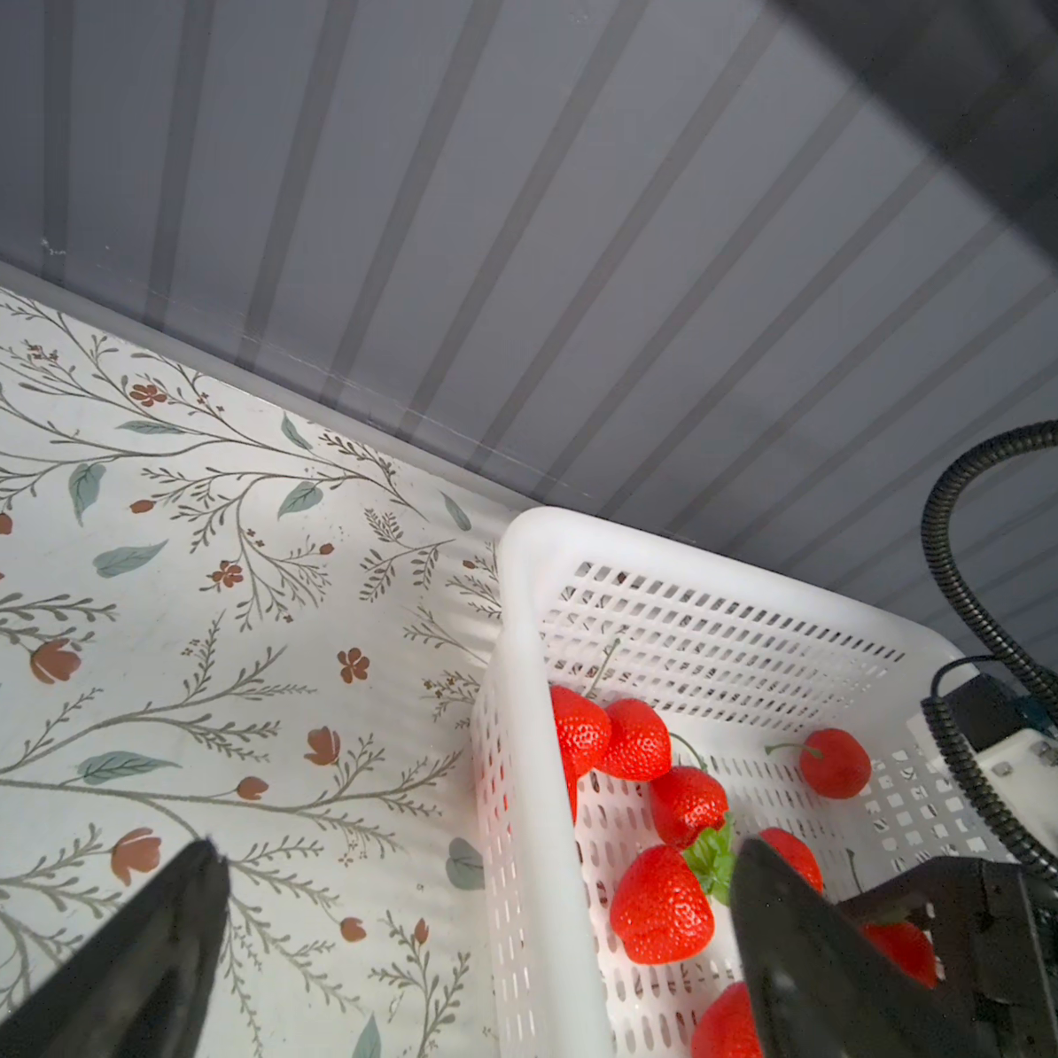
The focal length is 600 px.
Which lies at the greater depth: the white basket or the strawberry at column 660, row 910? white basket
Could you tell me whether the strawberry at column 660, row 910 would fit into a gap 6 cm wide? yes
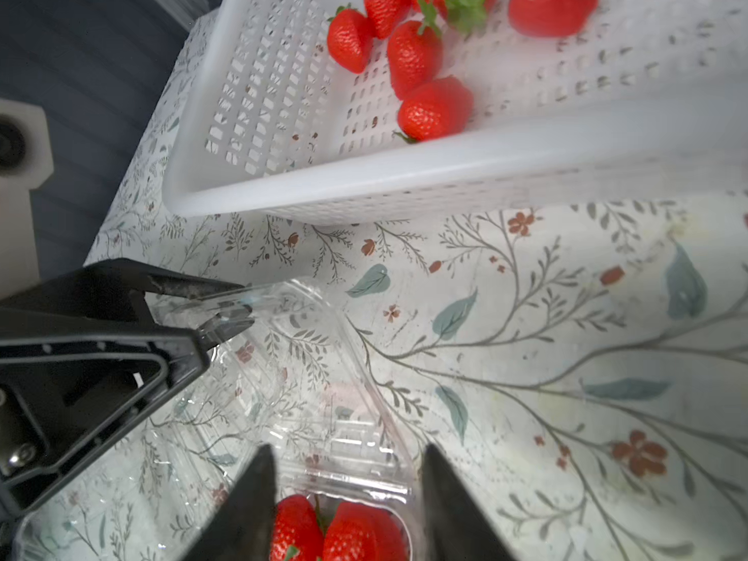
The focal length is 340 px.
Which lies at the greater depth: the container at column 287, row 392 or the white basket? container
